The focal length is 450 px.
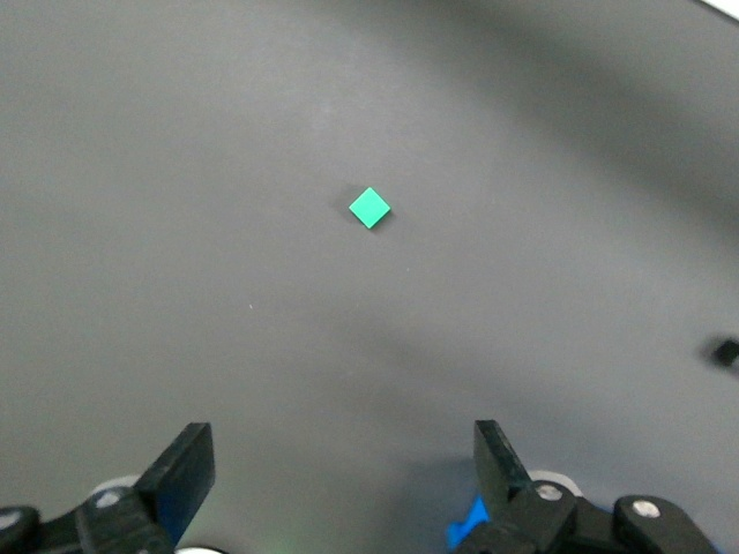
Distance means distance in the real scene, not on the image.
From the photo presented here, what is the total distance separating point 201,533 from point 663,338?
0.72 m

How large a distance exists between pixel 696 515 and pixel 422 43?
2.454 feet

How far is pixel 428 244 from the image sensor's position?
0.57 metres

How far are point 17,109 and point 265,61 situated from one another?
315 millimetres

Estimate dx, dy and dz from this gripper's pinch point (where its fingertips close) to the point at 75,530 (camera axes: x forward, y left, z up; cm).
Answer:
(-6.4, 5.7, 0.6)

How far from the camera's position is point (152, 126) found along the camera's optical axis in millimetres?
550

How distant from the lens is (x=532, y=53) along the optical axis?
522mm

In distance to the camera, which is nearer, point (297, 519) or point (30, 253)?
point (30, 253)

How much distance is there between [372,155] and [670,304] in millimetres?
431

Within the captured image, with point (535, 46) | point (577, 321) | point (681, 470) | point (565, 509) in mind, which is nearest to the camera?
point (565, 509)

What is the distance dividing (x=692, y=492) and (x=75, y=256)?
2.991 feet

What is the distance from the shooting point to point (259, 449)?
0.64 m

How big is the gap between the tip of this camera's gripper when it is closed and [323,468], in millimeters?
522

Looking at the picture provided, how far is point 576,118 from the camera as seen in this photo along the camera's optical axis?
53.6 cm

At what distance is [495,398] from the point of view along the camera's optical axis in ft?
2.01

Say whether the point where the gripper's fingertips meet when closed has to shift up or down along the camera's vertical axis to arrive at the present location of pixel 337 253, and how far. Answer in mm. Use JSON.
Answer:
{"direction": "up", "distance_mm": 99}

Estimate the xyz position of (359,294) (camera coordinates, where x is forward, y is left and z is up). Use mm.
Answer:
(587, 17, -17)

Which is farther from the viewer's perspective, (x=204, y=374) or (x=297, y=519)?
(x=297, y=519)

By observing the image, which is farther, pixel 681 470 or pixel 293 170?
pixel 681 470

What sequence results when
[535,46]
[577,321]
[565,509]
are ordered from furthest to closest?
1. [577,321]
2. [535,46]
3. [565,509]

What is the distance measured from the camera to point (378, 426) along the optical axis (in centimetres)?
62.5

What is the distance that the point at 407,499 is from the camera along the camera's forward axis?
2.122 feet

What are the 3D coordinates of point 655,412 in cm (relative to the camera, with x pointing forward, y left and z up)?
(60.9, -38.8, -18.0)

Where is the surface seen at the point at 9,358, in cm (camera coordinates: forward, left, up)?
(61.8, 50.6, -10.6)

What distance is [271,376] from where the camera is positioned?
614 millimetres

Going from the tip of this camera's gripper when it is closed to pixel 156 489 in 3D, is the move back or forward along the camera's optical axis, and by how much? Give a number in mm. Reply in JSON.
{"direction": "back", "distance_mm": 50}

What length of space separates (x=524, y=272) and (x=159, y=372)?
0.51 m
